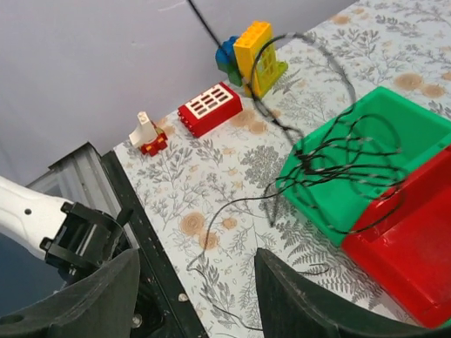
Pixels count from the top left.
If the gripper were to line up with the green tray seen at (424, 132), would it shift left or right?
=> Right
How far must you still advance to be level with the green tray seen at (424, 132) (inches)?
=> 10.1 inches
